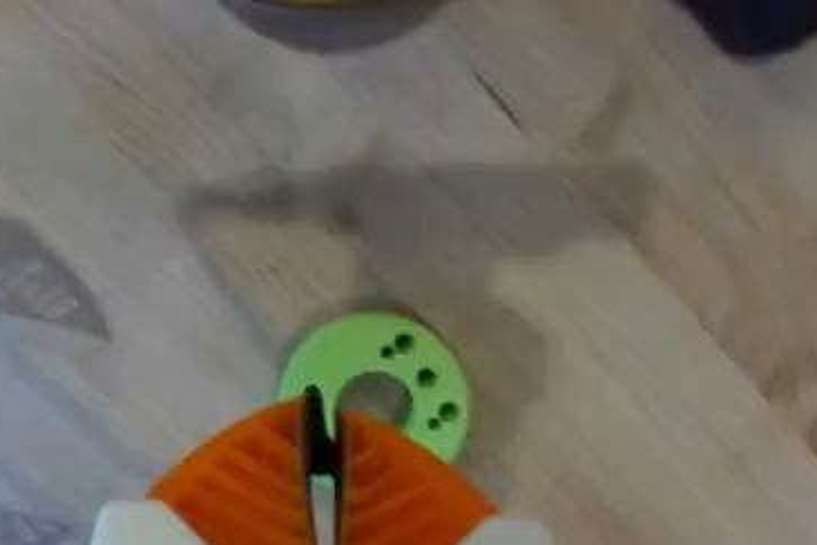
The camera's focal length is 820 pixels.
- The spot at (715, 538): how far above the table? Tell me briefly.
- Measured up from the table, the spot at (715, 538) is at 0.0 in.
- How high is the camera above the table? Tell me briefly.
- The camera is 15.1 in above the table.
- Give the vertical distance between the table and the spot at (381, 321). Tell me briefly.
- The spot at (381, 321) is 0.7 in above the table.
